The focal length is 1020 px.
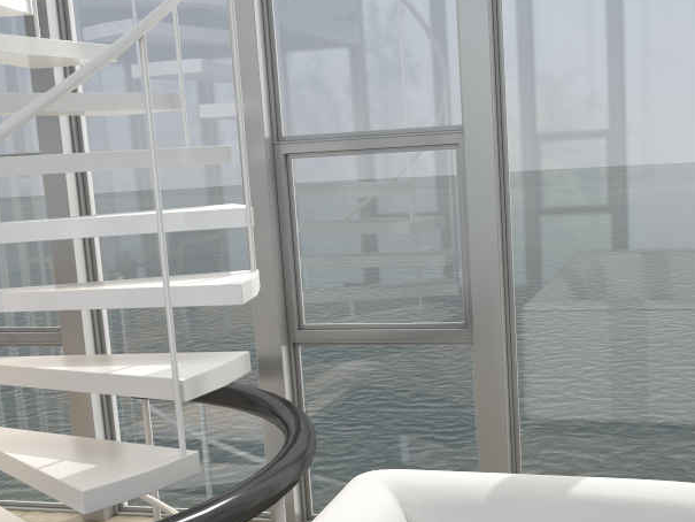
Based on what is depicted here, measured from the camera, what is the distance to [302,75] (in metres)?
4.11

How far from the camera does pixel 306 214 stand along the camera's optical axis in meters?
4.18

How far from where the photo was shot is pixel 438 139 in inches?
155

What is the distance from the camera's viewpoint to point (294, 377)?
4.25 metres

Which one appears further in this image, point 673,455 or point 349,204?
point 349,204

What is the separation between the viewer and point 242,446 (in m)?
4.40

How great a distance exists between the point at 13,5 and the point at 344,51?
1227mm

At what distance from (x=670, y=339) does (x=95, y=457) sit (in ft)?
7.10

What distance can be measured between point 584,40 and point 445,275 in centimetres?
102

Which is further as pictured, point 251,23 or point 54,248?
point 54,248

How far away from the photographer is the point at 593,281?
383 cm

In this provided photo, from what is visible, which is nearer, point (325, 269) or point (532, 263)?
point (532, 263)

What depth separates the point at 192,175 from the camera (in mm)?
4317

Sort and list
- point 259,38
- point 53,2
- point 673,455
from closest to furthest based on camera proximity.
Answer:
point 673,455
point 259,38
point 53,2

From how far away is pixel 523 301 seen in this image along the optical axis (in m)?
3.93

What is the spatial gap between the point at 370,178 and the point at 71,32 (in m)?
1.44

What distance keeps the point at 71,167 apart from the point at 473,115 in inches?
56.8

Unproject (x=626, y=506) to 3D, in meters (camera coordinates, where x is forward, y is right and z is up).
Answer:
(2.36, 0.66, -0.58)

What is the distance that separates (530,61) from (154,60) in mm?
1556

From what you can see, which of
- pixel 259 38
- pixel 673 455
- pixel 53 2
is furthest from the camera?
pixel 53 2

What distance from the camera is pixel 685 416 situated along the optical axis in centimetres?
378

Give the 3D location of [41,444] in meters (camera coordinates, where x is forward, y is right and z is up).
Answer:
(2.87, -0.85, -0.51)

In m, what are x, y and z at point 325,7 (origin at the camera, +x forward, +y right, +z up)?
(4.05, -0.08, 0.98)
